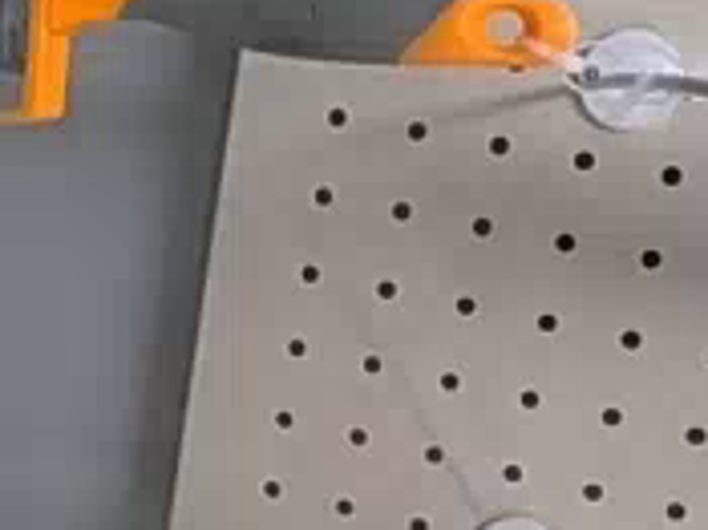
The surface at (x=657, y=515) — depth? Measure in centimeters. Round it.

35 cm.

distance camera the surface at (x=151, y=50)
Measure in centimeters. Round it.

35 cm.

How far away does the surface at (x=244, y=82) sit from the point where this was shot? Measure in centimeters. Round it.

33 cm.

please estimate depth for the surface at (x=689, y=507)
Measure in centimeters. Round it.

34 cm.

